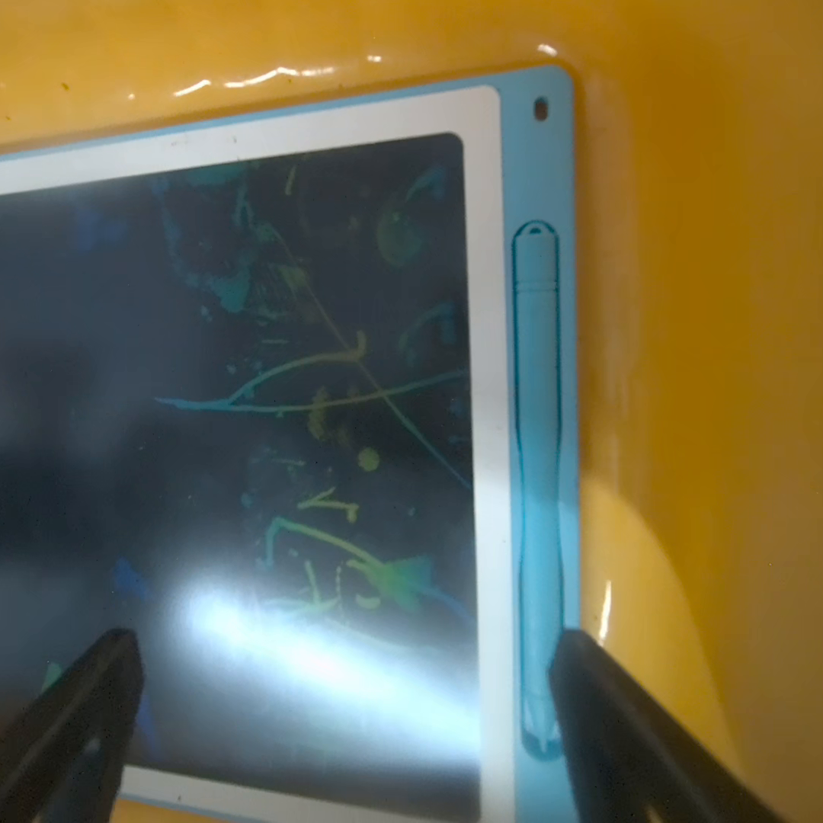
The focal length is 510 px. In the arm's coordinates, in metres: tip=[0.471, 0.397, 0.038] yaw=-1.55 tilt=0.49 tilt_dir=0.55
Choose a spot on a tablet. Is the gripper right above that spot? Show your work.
Tablet: at (162, 382)
Spot straight below the gripper: (381, 605)
Error right in the image ≈ -0.053 m
Error up in the image ≈ 0.045 m
Image right, in the arm's axes = (cos(yaw), sin(yaw)) = (cos(-1.55), sin(-1.55)) = (0.021, -1.000)
Image up, in the arm's axes = (-sin(yaw), cos(yaw)) = (1.000, 0.021)
Move = error right × image right + error up × image up = -0.053 × (0.021, -1.000) + 0.045 × (1.000, 0.021) = (0.044, 0.054) m
Goal = tip + move = (0.471, 0.397) + (0.044, 0.054) = (0.515, 0.451) m
Length of the move = √(0.044² + 0.054²) = 0.070 m
Lined up (within 0.02 m)? 0.070 ≥ 0.02, so no
